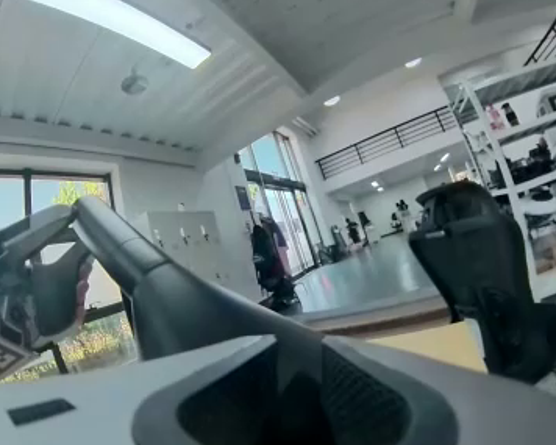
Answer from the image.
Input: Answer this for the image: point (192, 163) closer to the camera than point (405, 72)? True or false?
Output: True
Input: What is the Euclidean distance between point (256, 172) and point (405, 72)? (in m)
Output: Roughly 3.82 m in a straight line.
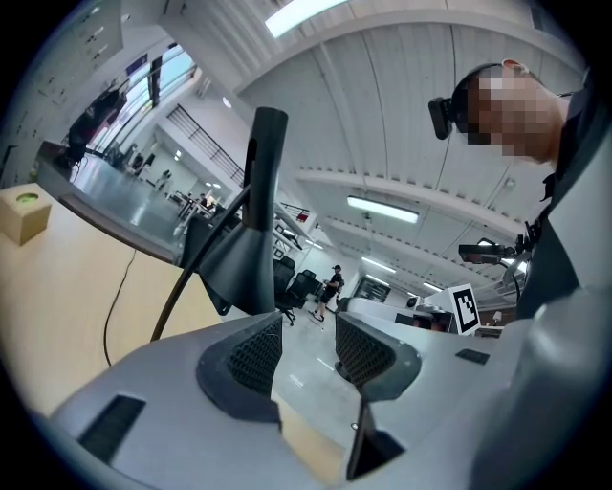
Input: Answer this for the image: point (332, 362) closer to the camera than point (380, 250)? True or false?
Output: True
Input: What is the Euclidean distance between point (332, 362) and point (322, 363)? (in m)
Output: Roughly 0.23 m in a straight line.
